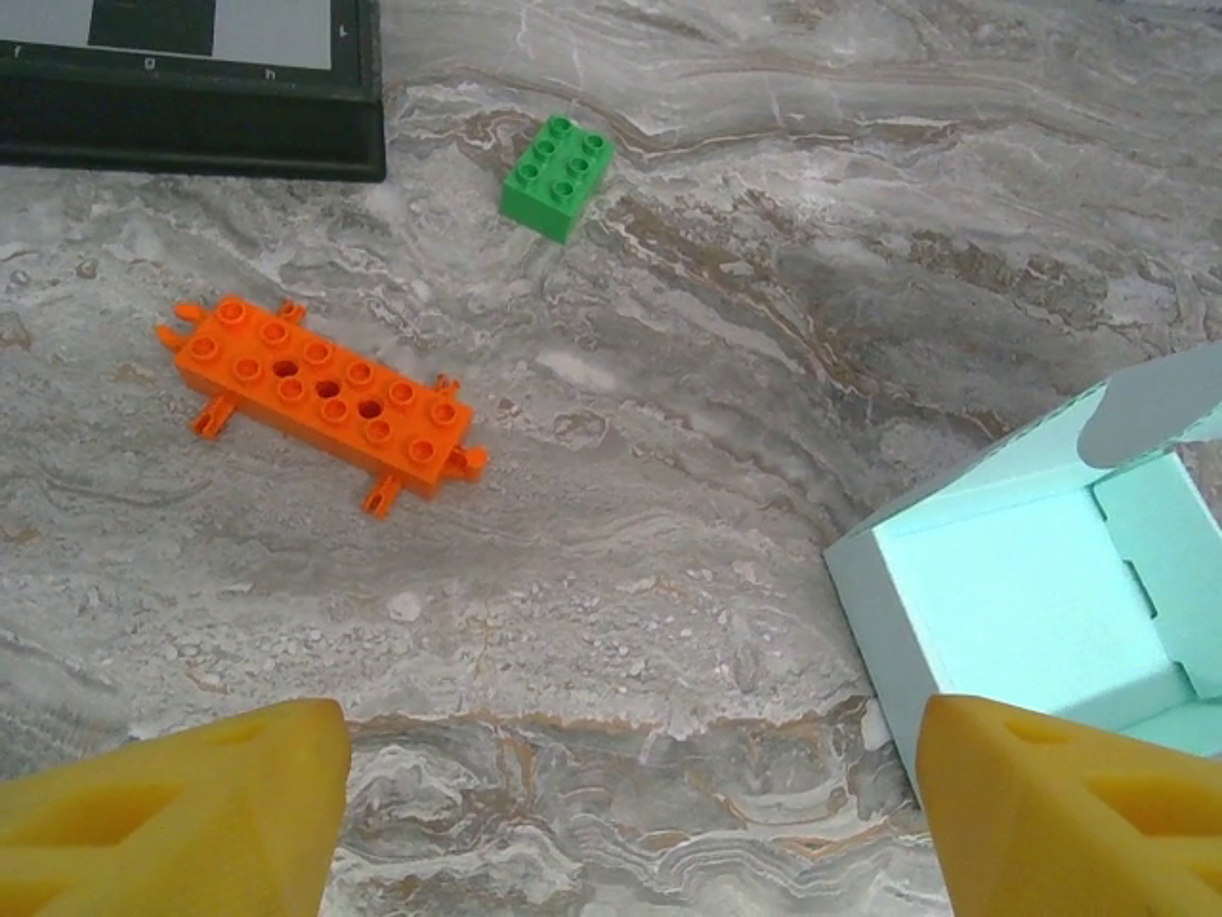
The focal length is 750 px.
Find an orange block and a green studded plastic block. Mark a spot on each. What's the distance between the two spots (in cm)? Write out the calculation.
Orange block: pixel (264, 367), depth ≈ 25.5 cm
Green studded plastic block: pixel (554, 180), depth ≈ 31.6 cm
Gap across the image ≈ 12.8 cm
Depth gap = 31.6 - 25.5 = 6.1 cm
Distance = sqrt(gap across the image^2 + depth gap^2) = sqrt(12.8^2 + 6.1^2) = 14.2 cm
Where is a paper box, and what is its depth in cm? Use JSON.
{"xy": [1045, 581], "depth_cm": 31.9}
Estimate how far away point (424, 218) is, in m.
0.316
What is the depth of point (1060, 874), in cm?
6.4
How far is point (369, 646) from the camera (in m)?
0.247
